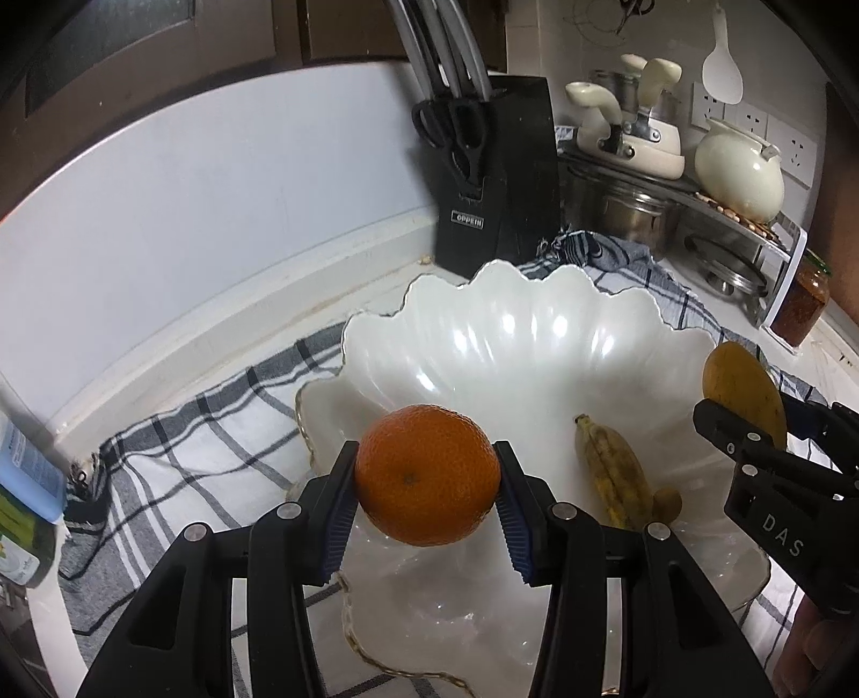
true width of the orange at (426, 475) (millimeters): 45
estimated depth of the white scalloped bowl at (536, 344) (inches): 10
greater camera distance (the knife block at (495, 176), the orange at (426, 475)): knife block
